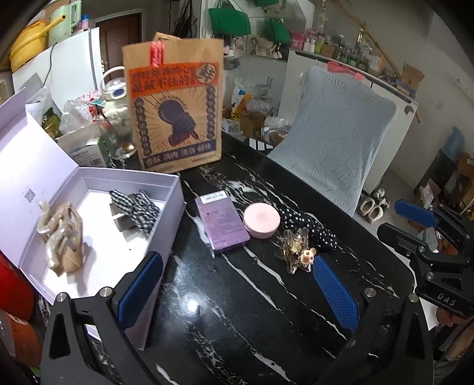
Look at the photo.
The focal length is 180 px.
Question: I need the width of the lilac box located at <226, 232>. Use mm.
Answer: Around 50 mm

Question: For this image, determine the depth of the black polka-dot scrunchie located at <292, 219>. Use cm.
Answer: Around 25.1 cm

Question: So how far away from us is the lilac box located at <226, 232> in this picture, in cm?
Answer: Around 23.3 cm

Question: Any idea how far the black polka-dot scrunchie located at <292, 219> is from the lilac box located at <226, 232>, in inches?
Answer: Around 3.8 in

